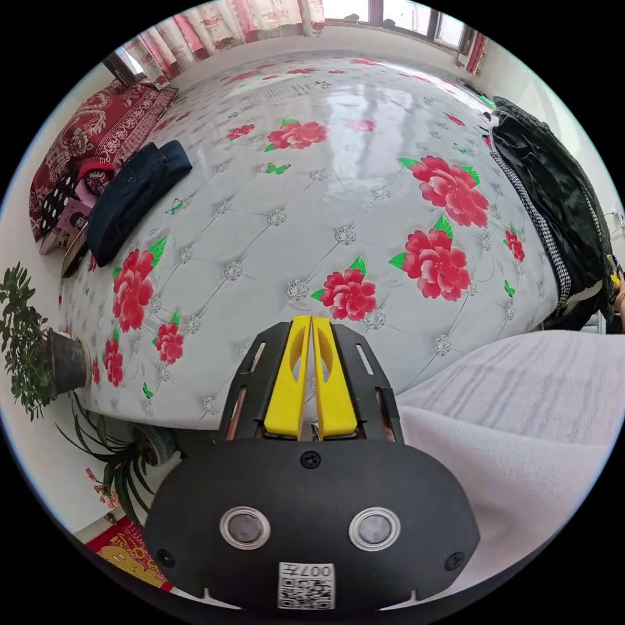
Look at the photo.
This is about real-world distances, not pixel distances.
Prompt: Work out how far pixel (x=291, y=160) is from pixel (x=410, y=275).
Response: 35.9 centimeters

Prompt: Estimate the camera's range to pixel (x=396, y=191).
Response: 30.0 centimeters

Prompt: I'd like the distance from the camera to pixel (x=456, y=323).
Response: 26.8 centimeters

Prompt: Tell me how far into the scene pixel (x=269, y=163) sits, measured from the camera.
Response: 32.8 centimeters

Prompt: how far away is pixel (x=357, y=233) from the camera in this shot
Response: 29.8 centimeters

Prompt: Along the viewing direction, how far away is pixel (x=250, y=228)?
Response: 31.3 centimeters

